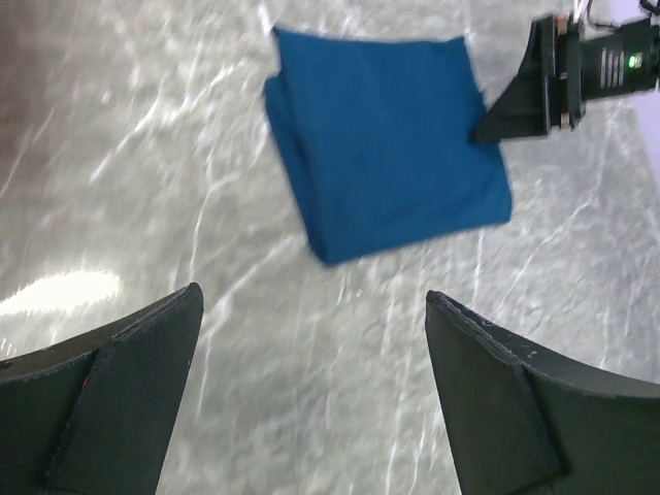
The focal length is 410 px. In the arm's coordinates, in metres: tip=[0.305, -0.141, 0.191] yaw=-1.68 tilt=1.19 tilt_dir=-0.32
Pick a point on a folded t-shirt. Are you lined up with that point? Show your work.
Folded t-shirt: at (387, 134)
Spot straight below the gripper: (213, 325)
Gap right in the image ≈ 0.153 m
Gap up in the image ≈ 0.194 m
Image right, in the arm's axes = (cos(yaw), sin(yaw)) = (cos(-1.68), sin(-1.68)) = (-0.109, -0.994)
Image up, in the arm's axes = (-sin(yaw), cos(yaw)) = (0.994, -0.109)
Move = gap right × image right + gap up × image up = 0.153 × (-0.109, -0.994) + 0.194 × (0.994, -0.109) = (0.176, -0.173) m
Goal = tip + move = (0.305, -0.141) + (0.176, -0.173) = (0.481, -0.314) m
Distance to move = √(0.176² + (-0.173)²) = 0.247 m
Lined up (within 0.02 m)? 0.247 ≥ 0.02, so no
